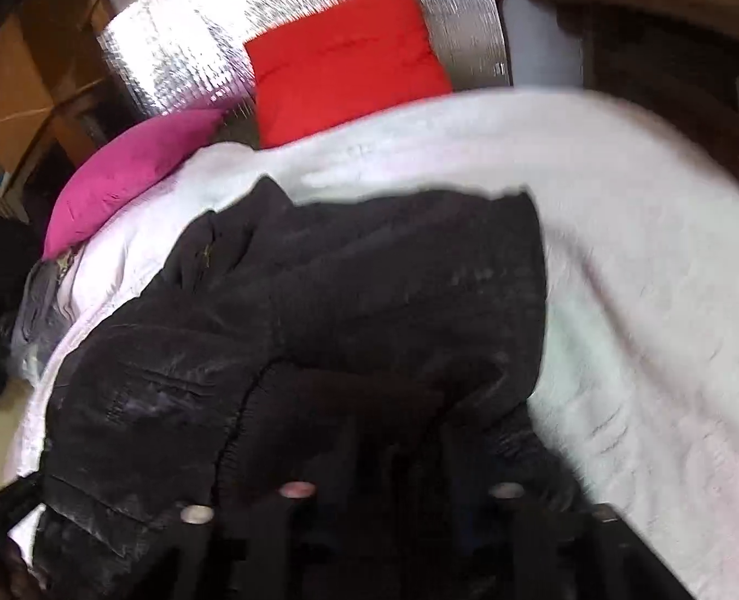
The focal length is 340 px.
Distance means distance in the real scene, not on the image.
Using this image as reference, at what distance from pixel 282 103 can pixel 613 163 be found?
58.8cm

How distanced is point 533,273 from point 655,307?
0.09m

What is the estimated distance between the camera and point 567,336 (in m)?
0.16

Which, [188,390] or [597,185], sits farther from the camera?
[597,185]

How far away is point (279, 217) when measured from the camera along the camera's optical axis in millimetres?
294

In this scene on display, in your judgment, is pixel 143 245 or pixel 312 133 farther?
pixel 312 133

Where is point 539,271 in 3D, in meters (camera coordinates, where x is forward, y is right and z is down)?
(0.139, 0.077, -0.015)

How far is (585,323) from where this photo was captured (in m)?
0.16

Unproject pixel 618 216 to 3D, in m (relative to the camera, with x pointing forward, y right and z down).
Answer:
(0.192, 0.180, -0.068)

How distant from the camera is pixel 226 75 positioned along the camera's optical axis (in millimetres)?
674

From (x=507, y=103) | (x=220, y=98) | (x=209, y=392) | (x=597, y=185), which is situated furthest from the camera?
(x=220, y=98)

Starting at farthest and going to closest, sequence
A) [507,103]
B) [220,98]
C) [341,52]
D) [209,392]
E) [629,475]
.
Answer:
[220,98] → [341,52] → [507,103] → [209,392] → [629,475]

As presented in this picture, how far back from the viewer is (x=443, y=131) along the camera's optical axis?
365 millimetres

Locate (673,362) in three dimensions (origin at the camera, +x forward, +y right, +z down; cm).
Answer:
(12.0, 15.9, 2.8)

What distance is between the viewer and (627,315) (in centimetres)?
14.6

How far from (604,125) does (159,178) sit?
0.63m

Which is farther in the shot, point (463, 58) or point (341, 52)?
point (463, 58)

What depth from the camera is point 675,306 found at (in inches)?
5.37

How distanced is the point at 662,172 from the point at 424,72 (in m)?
0.47

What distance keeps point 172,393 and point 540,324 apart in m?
0.20

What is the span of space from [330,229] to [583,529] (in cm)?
23.8

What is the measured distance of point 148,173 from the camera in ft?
1.32

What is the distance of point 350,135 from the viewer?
44.7cm
